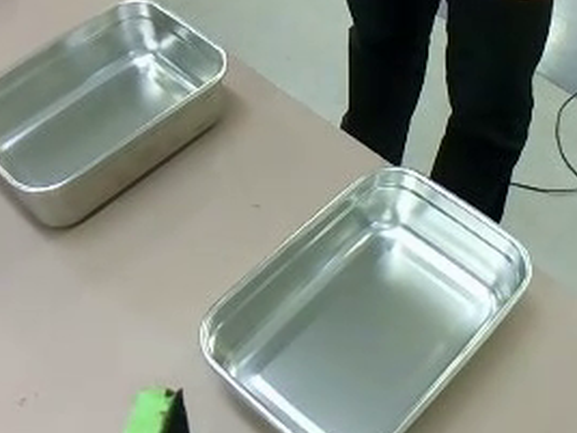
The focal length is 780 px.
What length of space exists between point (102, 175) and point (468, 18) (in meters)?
0.705

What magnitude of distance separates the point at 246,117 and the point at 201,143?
0.043m

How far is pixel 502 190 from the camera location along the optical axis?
54.82 inches

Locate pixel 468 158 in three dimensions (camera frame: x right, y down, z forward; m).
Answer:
(0.310, -0.100, 1.314)

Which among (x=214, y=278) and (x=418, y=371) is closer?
(x=418, y=371)

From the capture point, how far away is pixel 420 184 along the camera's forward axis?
1.627ft

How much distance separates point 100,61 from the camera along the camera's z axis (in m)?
0.616

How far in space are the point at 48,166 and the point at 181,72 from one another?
0.131 m

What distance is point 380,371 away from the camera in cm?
47.5

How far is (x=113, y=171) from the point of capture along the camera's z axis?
1.734 ft

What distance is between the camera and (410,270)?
51.7cm

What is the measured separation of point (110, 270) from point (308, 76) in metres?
1.482

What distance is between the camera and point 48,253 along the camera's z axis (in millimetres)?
529

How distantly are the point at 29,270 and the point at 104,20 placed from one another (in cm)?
21.2

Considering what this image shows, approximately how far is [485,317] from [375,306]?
0.236ft

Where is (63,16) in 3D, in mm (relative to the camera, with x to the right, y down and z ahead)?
(-210, -182, 682)

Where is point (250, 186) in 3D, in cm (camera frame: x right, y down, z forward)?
(-2.8, -2.2, 56.4)

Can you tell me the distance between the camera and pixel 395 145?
1.565 metres

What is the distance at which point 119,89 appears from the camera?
620 mm
